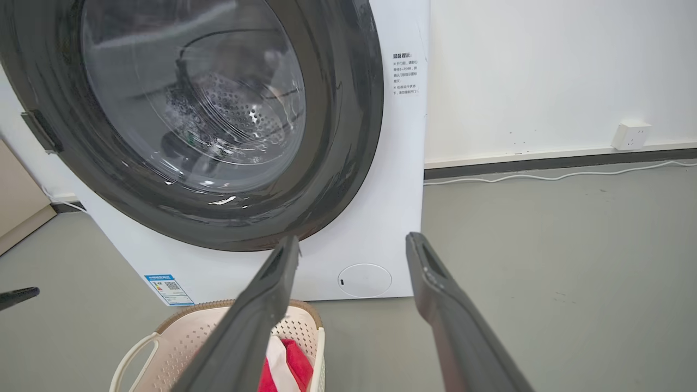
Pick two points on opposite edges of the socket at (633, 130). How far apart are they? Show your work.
True size ≈ 11.1 cm
Edge pixels: (625, 150), (638, 120)
Size in the image = sqrt((638 - 625)^2 + (150 - 120)^2) = 33 px
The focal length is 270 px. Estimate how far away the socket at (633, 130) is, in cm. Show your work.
Distance = focal length * true size / size in the image = 270 * 11.1 / 33 = 90.8 cm
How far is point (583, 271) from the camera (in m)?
0.622
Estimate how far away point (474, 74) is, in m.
0.851
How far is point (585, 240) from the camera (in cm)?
70.2
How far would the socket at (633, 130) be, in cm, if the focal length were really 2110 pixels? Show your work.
Distance = focal length * true size / size in the image = 2110 * 11.1 / 33 = 709.7 cm
